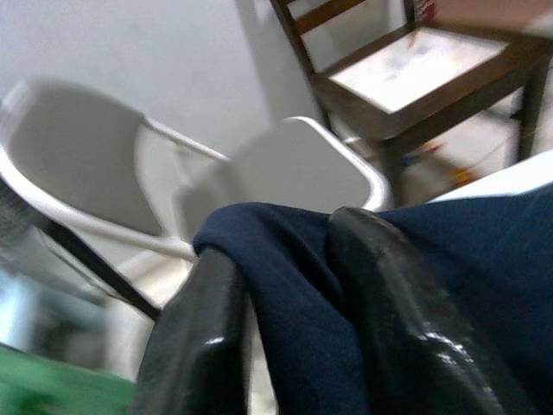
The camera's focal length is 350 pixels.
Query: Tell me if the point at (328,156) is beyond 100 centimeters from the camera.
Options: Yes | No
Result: No
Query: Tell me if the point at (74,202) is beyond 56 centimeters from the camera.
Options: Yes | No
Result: No
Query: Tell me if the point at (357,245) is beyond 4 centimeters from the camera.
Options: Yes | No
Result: Yes
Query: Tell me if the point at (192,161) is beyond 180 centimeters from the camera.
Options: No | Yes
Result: No
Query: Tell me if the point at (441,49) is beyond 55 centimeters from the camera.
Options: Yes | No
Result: Yes
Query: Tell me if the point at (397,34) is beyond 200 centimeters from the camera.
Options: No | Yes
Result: No
